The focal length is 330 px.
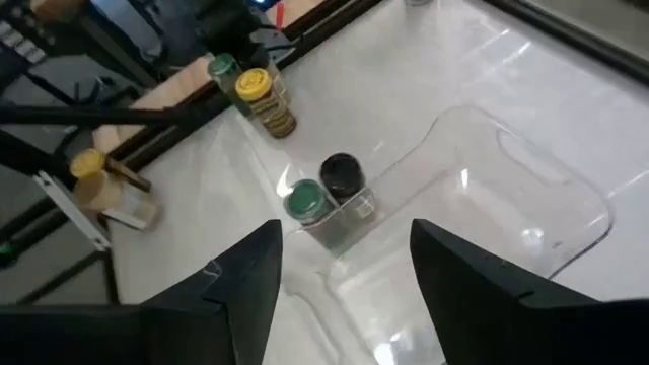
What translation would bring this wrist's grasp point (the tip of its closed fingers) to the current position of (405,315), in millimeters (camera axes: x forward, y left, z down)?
(251, -80, 126)

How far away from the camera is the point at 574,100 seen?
406 millimetres

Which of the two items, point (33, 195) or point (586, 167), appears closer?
point (586, 167)

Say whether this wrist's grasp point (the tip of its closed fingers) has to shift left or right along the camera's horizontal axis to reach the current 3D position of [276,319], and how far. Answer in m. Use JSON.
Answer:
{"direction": "left", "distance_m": 0.066}

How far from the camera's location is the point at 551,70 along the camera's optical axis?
1.427 ft

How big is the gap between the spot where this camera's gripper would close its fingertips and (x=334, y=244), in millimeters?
301

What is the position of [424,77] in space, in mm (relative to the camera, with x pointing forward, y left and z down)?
(494, -153, -157)

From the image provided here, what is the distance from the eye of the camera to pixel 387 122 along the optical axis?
479mm

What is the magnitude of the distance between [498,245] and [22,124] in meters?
0.628

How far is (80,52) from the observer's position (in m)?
1.363

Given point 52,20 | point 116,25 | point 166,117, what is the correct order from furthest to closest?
point 116,25 → point 52,20 → point 166,117

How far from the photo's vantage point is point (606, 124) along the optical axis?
38.2cm

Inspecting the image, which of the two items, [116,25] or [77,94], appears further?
[77,94]

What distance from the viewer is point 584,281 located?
1.059ft

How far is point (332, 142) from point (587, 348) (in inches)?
17.85

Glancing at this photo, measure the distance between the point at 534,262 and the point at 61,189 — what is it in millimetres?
666

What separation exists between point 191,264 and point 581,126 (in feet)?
1.761

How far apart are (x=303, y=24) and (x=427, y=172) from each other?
37.9 cm

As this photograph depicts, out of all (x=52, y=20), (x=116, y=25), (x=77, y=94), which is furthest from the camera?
(x=77, y=94)

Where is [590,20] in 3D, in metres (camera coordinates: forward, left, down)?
(0.439, -0.359, -0.216)

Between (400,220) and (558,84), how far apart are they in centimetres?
27.1

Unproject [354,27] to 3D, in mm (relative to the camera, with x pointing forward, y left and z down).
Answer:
(590, -57, -276)

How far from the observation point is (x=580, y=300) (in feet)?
0.199

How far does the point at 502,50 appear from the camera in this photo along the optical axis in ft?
1.550

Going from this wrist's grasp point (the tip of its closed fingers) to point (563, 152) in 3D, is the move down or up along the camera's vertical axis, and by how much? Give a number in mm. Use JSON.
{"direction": "up", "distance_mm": 54}

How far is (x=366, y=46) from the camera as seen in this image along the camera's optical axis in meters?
0.560

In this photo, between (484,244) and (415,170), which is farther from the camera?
(415,170)
